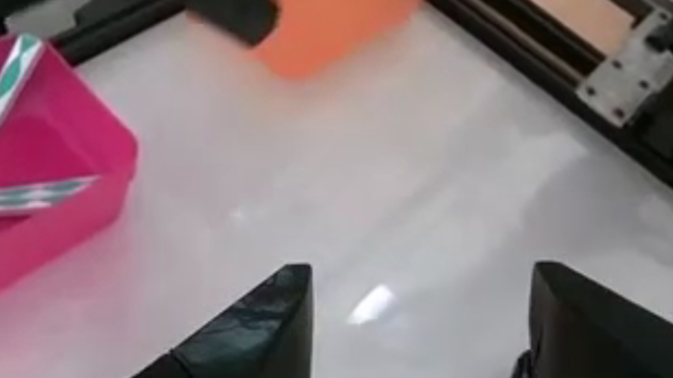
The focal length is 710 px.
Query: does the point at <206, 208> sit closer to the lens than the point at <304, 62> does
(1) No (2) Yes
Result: (2) Yes
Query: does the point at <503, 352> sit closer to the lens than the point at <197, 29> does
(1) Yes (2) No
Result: (1) Yes
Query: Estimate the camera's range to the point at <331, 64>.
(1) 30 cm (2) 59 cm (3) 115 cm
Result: (2) 59 cm
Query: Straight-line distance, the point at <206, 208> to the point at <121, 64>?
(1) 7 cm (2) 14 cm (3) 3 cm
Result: (2) 14 cm
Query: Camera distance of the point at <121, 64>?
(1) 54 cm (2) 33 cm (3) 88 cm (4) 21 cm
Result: (1) 54 cm
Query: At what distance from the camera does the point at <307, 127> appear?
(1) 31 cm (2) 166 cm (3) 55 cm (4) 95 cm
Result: (3) 55 cm
